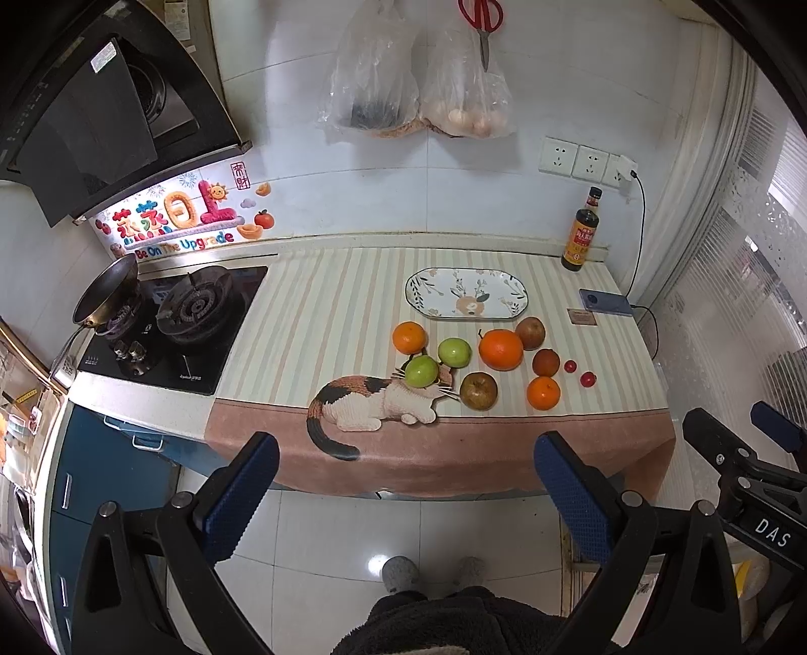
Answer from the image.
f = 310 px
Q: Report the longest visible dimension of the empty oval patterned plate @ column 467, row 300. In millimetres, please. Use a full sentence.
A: The actual length of the empty oval patterned plate @ column 467, row 300 is close to 274 mm.
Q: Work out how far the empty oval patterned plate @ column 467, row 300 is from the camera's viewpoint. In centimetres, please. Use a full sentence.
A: The empty oval patterned plate @ column 467, row 300 lies at roughly 66.9 cm from the camera.
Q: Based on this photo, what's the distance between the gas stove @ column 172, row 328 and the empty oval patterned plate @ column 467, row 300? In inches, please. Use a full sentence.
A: The estimated distance from the empty oval patterned plate @ column 467, row 300 to the gas stove @ column 172, row 328 is 28.4 in.
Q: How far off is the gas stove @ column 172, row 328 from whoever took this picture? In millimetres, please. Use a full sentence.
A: Relative to the camera, the gas stove @ column 172, row 328 sits at a depth of 609 mm.
